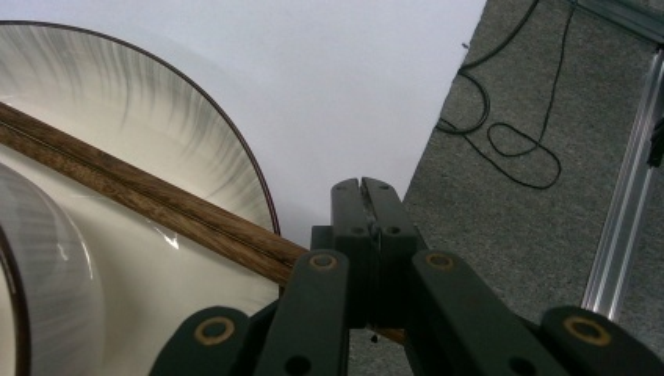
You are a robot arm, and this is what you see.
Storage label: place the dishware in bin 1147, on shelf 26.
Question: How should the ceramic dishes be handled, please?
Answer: Gently, as they could chip or break

Question: Estimate the true distance between the plate at <180, 133> and point <36, 329>. In mm, please. Answer in a sentence.
Answer: Taking depth into account, the plate at <180, 133> and point <36, 329> are 81 millimetres apart.

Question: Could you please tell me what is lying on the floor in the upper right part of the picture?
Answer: A black cable

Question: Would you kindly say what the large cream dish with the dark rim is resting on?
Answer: The large cream dish is resting on a white surface.

Question: How far away does the plate at <180, 133> sit from the point where this was shot? In mm, please. Answer in a sentence.
Answer: In this image, the depth of the plate at <180, 133> is roughly 131 millimetres.

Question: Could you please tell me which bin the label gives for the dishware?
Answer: The label says the dishware goes in bin 1147.

Question: Which is closer to the camera if you compare point <194, 90> and point <561, 190>? Answer in a sentence.
Answer: Comparing how far point <194, 90> and point <561, 190> are from the camera, the nearer is point <194, 90>.

Question: Next, the distance between point <350, 248> and point <194, 90>. In mm, please. Answer in a sentence.
Answer: Between point <350, 248> and point <194, 90>, the distance is 82 millimetres.

